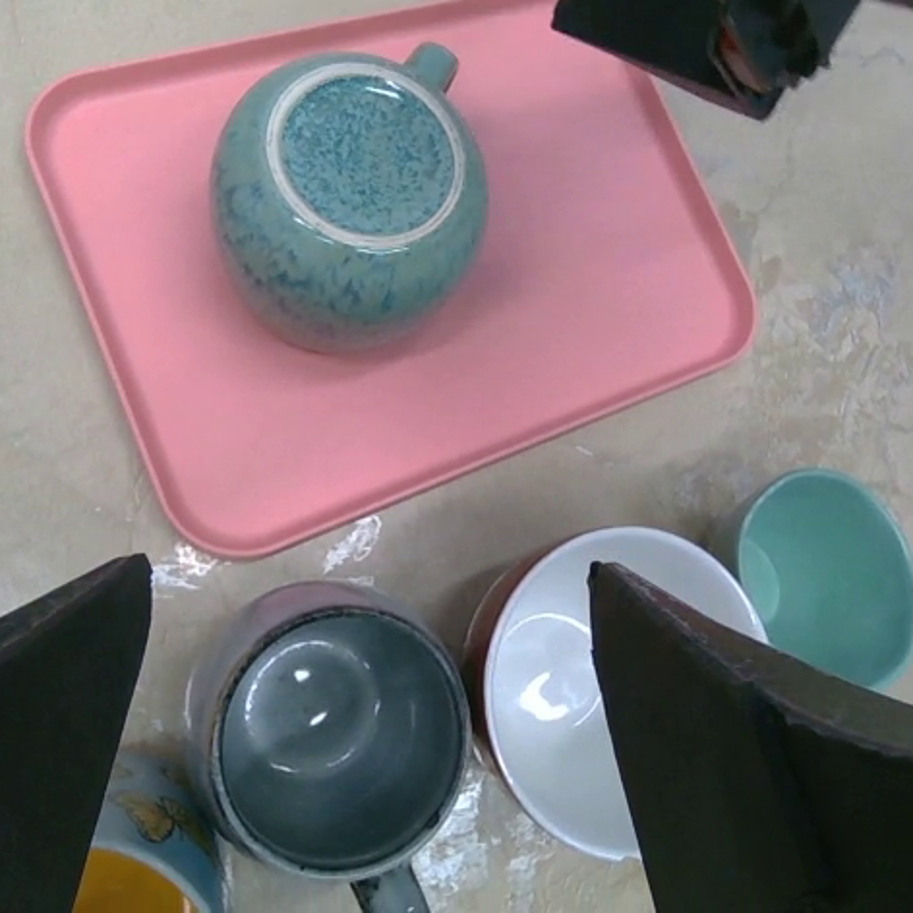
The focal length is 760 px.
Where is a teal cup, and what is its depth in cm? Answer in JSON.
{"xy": [815, 550], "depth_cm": 34.7}
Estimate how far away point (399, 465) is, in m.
0.33
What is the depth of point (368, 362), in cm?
33.8
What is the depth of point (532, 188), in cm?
37.5
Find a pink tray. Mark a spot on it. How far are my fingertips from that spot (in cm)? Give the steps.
Where the fingertips would meet: pixel (367, 579), depth ≈ 14.8 cm
Pink tray: pixel (610, 294), depth ≈ 37.6 cm
Forward = object depth - fingertip depth = 37.6 - 14.8 = 22.8 cm
Right of the fingertips ≈ 10.9 cm
Down from the fingertips ≈ -10.4 cm
Distance = √(forward² + right² + down²) = √(22.8² + 10.9² + (-10.4)²) = 27.3 cm
